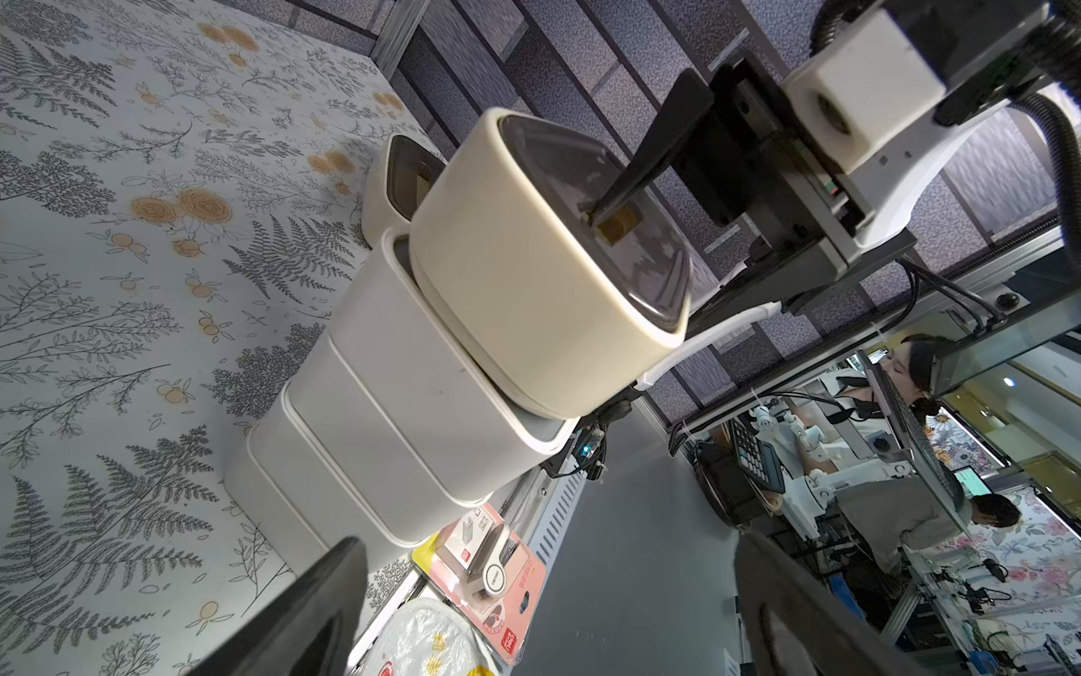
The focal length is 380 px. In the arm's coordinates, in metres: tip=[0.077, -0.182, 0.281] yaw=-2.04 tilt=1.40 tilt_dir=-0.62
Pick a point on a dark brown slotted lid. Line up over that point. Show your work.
Dark brown slotted lid: pixel (569, 184)
Spot straight below the gripper: below the picture
Gap right in the picture ≈ -0.025 m
Gap up in the picture ≈ 0.107 m
Picture right, in the arm's axes = (cos(yaw), sin(yaw)) = (cos(-2.04), sin(-2.04)) = (-0.452, -0.892)
Picture up, in the arm's axes = (-sin(yaw), cos(yaw)) = (0.892, -0.452)
Move = gap right × picture right + gap up × picture up = -0.025 × (-0.452, -0.892) + 0.107 × (0.892, -0.452) = (0.107, -0.026) m
Goal = tip + move = (0.077, -0.182) + (0.107, -0.026) = (0.184, -0.208) m
Length of the move = √(0.107² + (-0.026)²) = 0.110 m
Lined up to begin with (within 0.02 m)? 0.110 ≥ 0.02, so no
